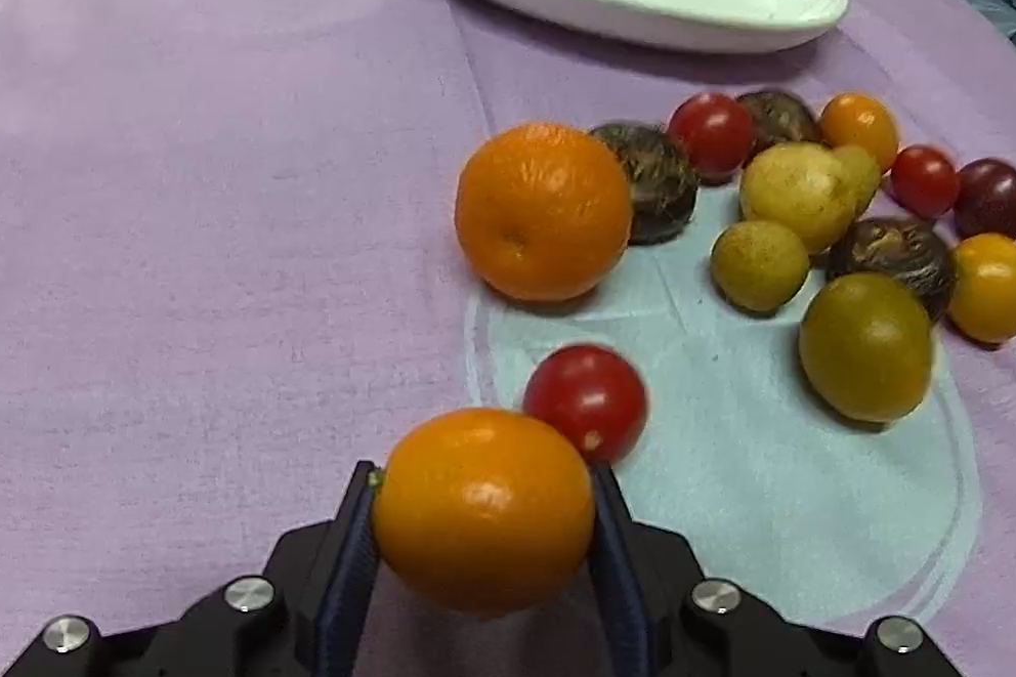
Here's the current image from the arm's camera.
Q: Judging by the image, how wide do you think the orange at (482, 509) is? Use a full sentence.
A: The orange at (482, 509) measures 3.6 centimeters across.
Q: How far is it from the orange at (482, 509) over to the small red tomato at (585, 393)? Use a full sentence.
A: The Euclidean distance from the orange at (482, 509) to the small red tomato at (585, 393) measures 4.0 centimeters.
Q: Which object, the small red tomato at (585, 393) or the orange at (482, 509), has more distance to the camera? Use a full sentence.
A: For the small red tomato at (585, 393) versus the orange at (482, 509), the deeper object is the small red tomato.
